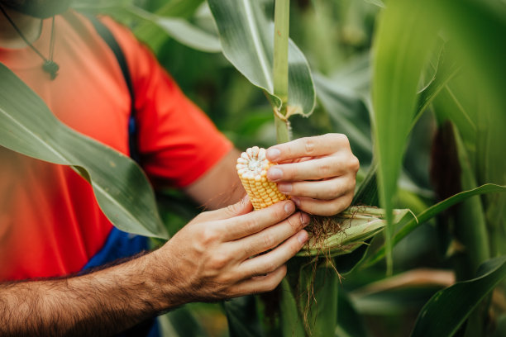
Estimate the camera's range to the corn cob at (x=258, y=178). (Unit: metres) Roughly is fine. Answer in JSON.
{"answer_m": 0.53}
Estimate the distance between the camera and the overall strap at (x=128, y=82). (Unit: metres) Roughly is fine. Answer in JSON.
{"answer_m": 0.82}
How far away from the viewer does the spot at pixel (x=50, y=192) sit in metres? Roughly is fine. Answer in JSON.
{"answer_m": 0.71}
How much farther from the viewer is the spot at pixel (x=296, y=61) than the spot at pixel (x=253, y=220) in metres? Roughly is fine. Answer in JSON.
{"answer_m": 0.11}
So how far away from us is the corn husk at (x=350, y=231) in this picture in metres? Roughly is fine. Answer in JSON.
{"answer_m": 0.54}
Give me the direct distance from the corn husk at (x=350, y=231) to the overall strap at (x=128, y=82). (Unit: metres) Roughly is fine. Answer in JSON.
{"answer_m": 0.45}
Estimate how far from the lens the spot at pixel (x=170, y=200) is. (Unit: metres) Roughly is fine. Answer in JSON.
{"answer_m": 0.96}
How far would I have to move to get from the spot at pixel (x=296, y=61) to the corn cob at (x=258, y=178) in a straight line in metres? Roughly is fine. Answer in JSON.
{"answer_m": 0.20}
